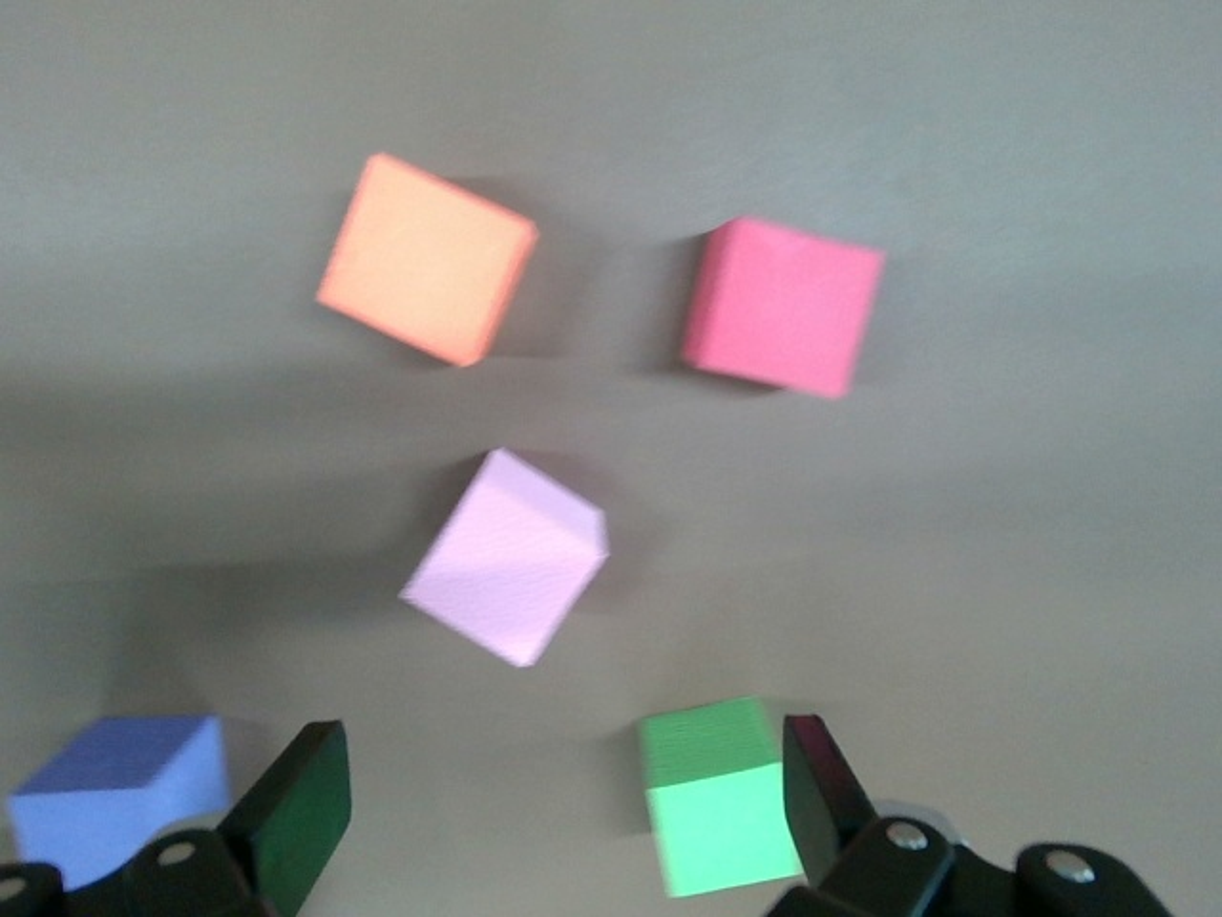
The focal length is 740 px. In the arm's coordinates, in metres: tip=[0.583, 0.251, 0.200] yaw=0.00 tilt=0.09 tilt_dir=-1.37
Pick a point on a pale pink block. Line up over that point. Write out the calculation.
Pale pink block: at (520, 549)
Going straight down, the gripper lands at: (579, 531)
Offset right in the image ≈ -0.024 m
Offset up in the image ≈ -0.004 m
Image right, in the arm's axes = (cos(yaw), sin(yaw)) = (cos(0.00), sin(0.00)) = (1.000, 0.000)
Image up, in the arm's axes = (-sin(yaw), cos(yaw)) = (0.000, 1.000)
Move = offset right × image right + offset up × image up = -0.024 × (1.000, 0.000) + (-0.004) × (0.000, 1.000) = (-0.024, -0.004) m
Target = tip + move = (0.583, 0.251) + (-0.024, -0.004) = (0.559, 0.247) m
Distance to move = √((-0.024)² + (-0.004)²) = 0.024 m
Lined up before moving (within 0.02 m)? 0.024 ≥ 0.02, so no
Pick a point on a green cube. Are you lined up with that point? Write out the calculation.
Green cube: at (711, 755)
Going straight down, the gripper lands at: (579, 531)
Offset right in the image ≈ 0.059 m
Offset up in the image ≈ -0.115 m
Image right, in the arm's axes = (cos(yaw), sin(yaw)) = (cos(0.00), sin(0.00)) = (1.000, 0.000)
Image up, in the arm's axes = (-sin(yaw), cos(yaw)) = (0.000, 1.000)
Move = offset right × image right + offset up × image up = 0.059 × (1.000, 0.000) + (-0.115) × (0.000, 1.000) = (0.059, -0.115) m
Target = tip + move = (0.583, 0.251) + (0.059, -0.115) = (0.642, 0.136) m
Distance to move = √(0.059² + (-0.115)²) = 0.129 m
Lined up (within 0.02 m)? 0.129 ≥ 0.02, so no
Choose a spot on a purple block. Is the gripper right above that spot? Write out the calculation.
Purple block: at (138, 774)
Going straight down, the gripper lands at: (579, 531)
Offset right in the image ≈ -0.202 m
Offset up in the image ≈ -0.110 m
Image right, in the arm's axes = (cos(yaw), sin(yaw)) = (cos(0.00), sin(0.00)) = (1.000, 0.000)
Image up, in the arm's axes = (-sin(yaw), cos(yaw)) = (0.000, 1.000)
Move = offset right × image right + offset up × image up = -0.202 × (1.000, 0.000) + (-0.110) × (0.000, 1.000) = (-0.202, -0.110) m
Target = tip + move = (0.583, 0.251) + (-0.202, -0.110) = (0.381, 0.141) m
Distance to move = √((-0.202)² + (-0.110)²) = 0.230 m
Lined up (within 0.02 m)? 0.230 ≥ 0.02, so no
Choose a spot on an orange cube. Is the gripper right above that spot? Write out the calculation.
Orange cube: at (430, 256)
Going straight down, the gripper lands at: (579, 531)
Offset right in the image ≈ -0.053 m
Offset up in the image ≈ 0.112 m
Image right, in the arm's axes = (cos(yaw), sin(yaw)) = (cos(0.00), sin(0.00)) = (1.000, 0.000)
Image up, in the arm's axes = (-sin(yaw), cos(yaw)) = (0.000, 1.000)
Move = offset right × image right + offset up × image up = -0.053 × (1.000, 0.000) + 0.112 × (0.000, 1.000) = (-0.053, 0.112) m
Target = tip + move = (0.583, 0.251) + (-0.053, 0.112) = (0.530, 0.363) m
Distance to move = √((-0.053)² + 0.112²) = 0.124 m
Lined up (within 0.02 m)? 0.124 ≥ 0.02, so no
